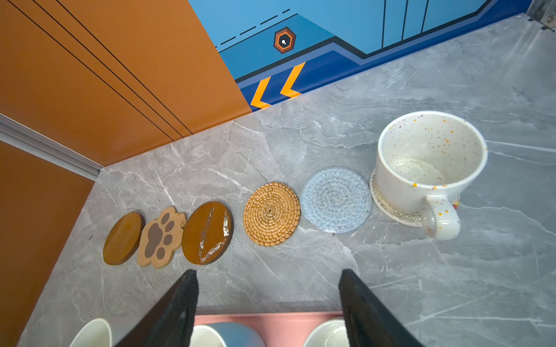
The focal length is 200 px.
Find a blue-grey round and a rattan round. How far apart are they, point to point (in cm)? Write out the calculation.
Blue-grey round: at (335, 199), depth ≈ 30.7 cm
Rattan round: at (271, 213), depth ≈ 33.9 cm
Difference in the image plane ≈ 10.4 cm
Depth difference = 33.9 − 30.7 = 3.2 cm
Total distance = √(difference in the image plane² + depth difference²) = √(10.4² + 3.2²) = 10.9 cm
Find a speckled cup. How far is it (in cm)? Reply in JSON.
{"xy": [430, 168], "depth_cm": 26.9}
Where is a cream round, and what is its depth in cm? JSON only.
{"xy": [388, 210], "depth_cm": 27.2}
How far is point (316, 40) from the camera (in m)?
0.40
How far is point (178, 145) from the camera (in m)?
0.56
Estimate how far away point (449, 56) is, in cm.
36.0
